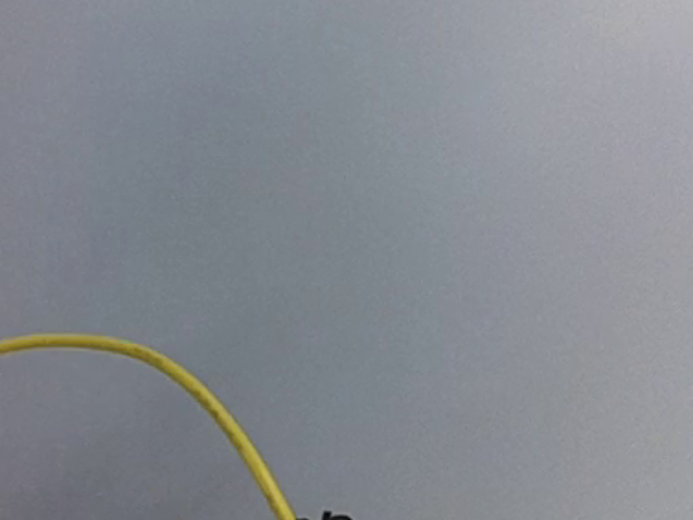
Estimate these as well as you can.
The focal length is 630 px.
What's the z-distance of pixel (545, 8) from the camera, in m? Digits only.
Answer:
0.198
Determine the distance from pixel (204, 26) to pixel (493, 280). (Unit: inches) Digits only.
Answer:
5.6
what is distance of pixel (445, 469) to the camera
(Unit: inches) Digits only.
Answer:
9.5
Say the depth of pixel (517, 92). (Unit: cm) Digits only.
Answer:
20.7
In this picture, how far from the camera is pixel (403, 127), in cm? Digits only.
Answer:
21.9
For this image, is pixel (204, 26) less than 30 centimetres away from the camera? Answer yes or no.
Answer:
yes
